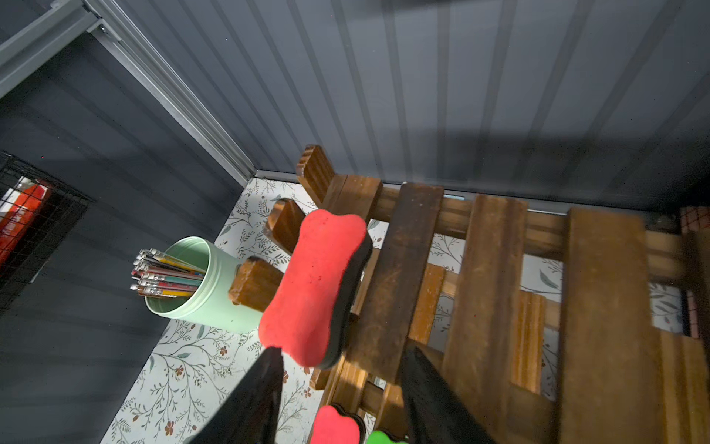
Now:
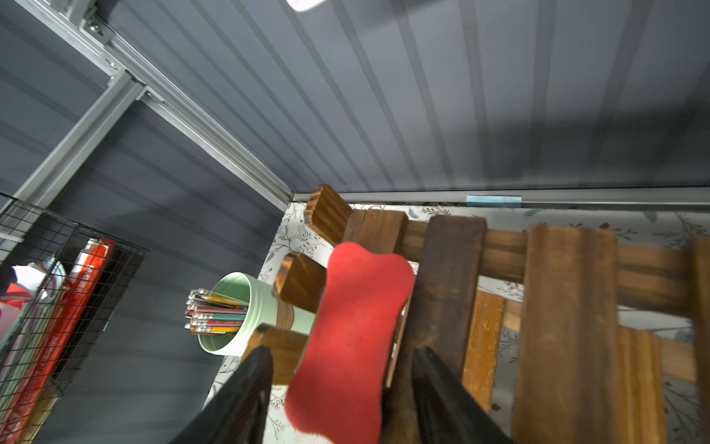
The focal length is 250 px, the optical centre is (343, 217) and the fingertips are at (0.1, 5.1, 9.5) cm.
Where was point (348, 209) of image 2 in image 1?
[332, 172]
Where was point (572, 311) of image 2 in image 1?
[496, 251]
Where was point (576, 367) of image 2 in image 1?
[494, 286]
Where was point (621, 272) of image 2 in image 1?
[528, 230]
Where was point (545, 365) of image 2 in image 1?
[475, 285]
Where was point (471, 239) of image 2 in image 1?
[432, 202]
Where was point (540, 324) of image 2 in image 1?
[475, 260]
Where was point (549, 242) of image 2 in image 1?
[486, 207]
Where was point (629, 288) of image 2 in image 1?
[531, 240]
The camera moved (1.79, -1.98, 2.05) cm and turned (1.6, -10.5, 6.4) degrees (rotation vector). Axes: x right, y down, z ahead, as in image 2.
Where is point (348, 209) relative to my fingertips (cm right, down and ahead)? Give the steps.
In image 1: (332, 172)
Lens distortion: small
Without the rotation = (332, 172) rotated by (-1.6, 10.5, -6.4) degrees = (373, 178)
Shift in y = 178 − 209 = -31 px
Pixels from centre = 178 − 217 = -39 px
Depth = (focal length × move down − pixels from centre × move ahead) ÷ shift = (250 × (-1.98) − (-39) × 2.05) ÷ (-31) = (-495 − (-79.95)) ÷ (-31) = -415.05 ÷ (-31) = 13.4 cm
Right of the camera = (x − centre x) × depth ÷ focal length = (348 − 343) × 13.4 ÷ 250 = 0.3 cm
Down from the camera = (y − centre y) × depth ÷ focal length = (209 − 217) × 13.4 ÷ 250 = -0.4 cm
Offset = (right, down, depth) − fingertips = (0.3, -0.4, 13.4) − (0.1, 5.1, 9.5) = (0.2, -5.5, 3.9) cm
Between the fingers? no
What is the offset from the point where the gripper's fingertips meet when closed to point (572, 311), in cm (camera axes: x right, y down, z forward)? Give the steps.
In image 1: (496, 251)
Lens distortion: small
Without the rotation = (496, 251) rotated by (-1.6, 10.5, -6.4) degrees = (572, 241)
Shift in y = 241 − 311 = -70 px
Pixels from centre = 241 − 217 = 24 px
Depth = (focal length × move down − pixels from centre × move ahead) ÷ shift = (250 × (-1.98) − 24 × 2.05) ÷ (-70) = (-495 − 49.2) ÷ (-70) = -544.2 ÷ (-70) = 7.8 cm
Right of the camera ≈ 7.2 cm
Down from the camera ≈ 2.7 cm
Offset = (right, down, depth) − fingertips = (7.2, 2.7, 7.8) − (0.1, 5.1, 9.5) = (7.1, -2.4, -1.7) cm
Between the fingers? no
